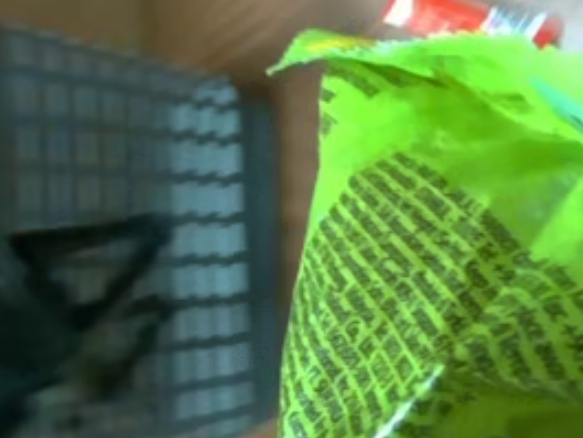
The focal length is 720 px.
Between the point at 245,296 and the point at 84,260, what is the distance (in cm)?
31.6

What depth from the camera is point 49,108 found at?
55.9cm

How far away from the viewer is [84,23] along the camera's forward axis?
3.131ft

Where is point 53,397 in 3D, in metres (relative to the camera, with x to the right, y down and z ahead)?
(-0.114, 0.086, 0.344)

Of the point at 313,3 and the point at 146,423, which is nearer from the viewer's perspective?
the point at 146,423

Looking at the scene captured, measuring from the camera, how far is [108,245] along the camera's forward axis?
0.354 metres

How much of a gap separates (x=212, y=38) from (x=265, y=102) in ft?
0.515

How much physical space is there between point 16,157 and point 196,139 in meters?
0.156

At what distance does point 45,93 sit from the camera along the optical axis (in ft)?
1.829

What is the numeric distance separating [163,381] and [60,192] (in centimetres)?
17.5

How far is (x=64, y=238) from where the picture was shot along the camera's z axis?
344 mm

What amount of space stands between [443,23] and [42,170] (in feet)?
1.017

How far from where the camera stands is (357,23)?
57.8 centimetres

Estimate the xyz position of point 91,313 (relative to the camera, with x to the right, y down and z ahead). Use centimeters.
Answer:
(-9.4, 4.5, 34.0)

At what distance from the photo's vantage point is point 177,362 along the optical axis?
1.989ft

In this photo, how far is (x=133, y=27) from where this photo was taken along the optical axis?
0.989 metres

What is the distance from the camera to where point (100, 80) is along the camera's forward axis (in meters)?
0.586

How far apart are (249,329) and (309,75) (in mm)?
232

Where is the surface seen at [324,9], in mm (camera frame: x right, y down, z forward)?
(29, -176, 617)
